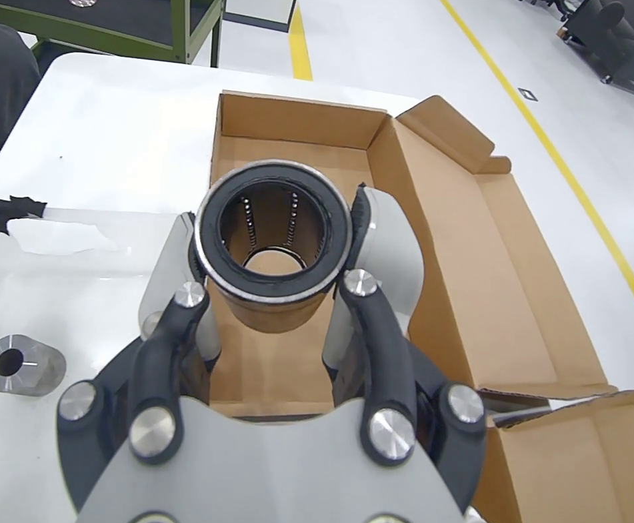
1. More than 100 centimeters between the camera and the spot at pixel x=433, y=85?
Yes.
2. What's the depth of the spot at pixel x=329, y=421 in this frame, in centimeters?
6.6 centimeters.
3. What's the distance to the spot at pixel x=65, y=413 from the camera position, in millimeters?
66 millimeters.
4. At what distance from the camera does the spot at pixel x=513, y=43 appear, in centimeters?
240.9 centimeters.
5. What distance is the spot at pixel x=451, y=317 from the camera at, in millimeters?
294 millimeters.
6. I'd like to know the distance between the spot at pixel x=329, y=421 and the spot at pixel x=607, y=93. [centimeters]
372.9 centimeters.
